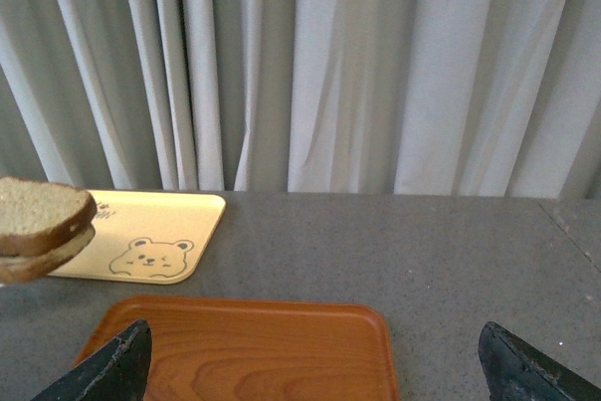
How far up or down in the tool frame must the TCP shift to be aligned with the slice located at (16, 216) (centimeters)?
10.1 centimeters down

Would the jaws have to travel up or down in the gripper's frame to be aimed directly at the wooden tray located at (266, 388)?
down

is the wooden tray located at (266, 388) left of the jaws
yep

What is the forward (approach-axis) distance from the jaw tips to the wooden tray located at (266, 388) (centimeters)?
about 17.3 centimeters

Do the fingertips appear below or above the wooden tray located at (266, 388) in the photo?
above

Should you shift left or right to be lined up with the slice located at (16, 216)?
left

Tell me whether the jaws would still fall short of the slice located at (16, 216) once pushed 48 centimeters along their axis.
nope

